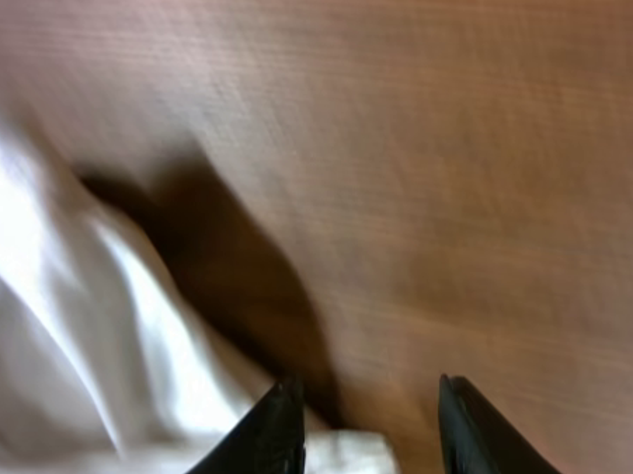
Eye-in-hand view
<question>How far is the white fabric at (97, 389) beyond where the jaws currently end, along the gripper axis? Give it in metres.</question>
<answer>0.031</answer>
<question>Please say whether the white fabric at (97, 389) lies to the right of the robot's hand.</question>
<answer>no</answer>
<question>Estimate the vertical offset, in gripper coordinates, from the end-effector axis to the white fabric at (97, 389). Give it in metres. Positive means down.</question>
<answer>0.029</answer>
